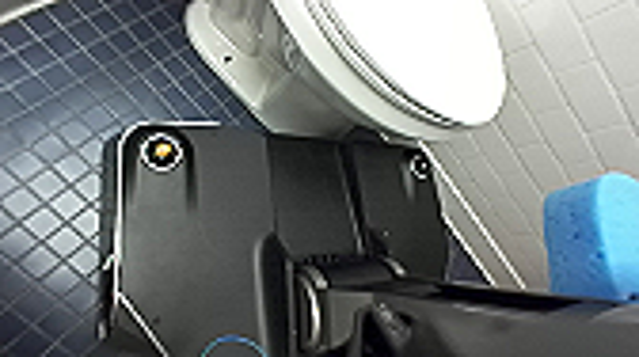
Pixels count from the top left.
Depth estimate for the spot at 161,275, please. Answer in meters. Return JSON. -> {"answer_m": 0.455}
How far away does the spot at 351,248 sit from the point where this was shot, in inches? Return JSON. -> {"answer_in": 25.7}
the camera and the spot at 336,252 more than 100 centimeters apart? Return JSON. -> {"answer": false}
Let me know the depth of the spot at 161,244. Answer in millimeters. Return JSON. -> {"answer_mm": 466}
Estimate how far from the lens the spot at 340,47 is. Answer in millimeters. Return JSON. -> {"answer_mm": 499}
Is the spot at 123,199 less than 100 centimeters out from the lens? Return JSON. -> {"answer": true}
